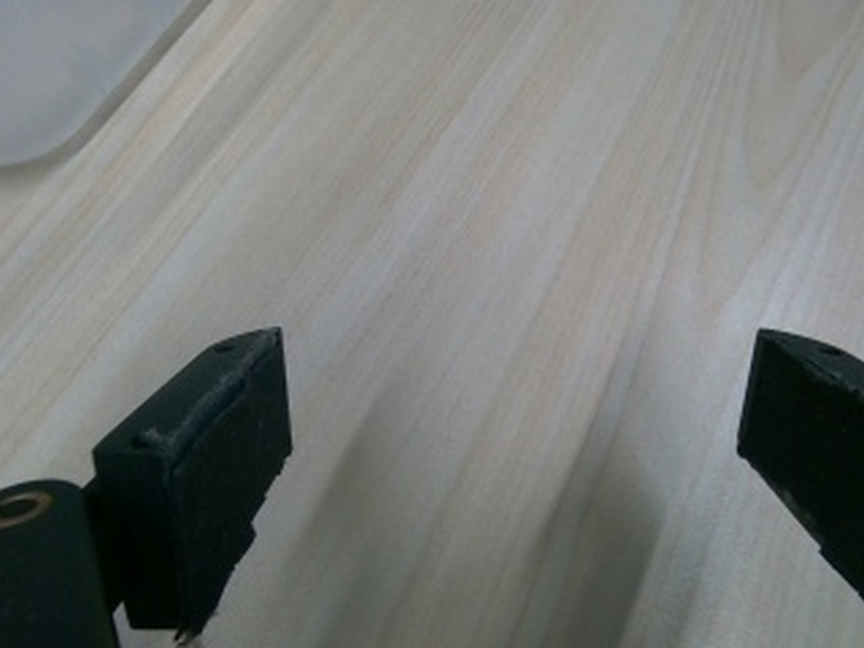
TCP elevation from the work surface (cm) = 1.9
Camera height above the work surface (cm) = 12.7
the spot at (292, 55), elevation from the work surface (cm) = 0.0
